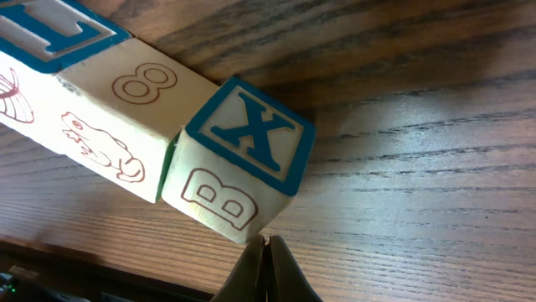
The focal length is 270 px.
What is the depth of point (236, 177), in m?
0.066
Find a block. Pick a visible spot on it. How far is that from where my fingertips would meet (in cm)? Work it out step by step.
Where the fingertips would meet: pixel (265, 249), depth ≈ 9.5 cm
Block: pixel (244, 145), depth ≈ 6.8 cm
Ahead = object depth - fingertip depth = 6.8 - 9.5 = -2.7 cm
Right of the fingertips ≈ -0.5 cm
Down from the fingertips ≈ -3.6 cm
Distance = √(ahead² + right² + down²) = √((-2.7)² + (-0.5)² + (-3.6)²) = 4.5 cm
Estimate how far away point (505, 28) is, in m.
0.054
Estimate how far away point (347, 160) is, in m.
0.087
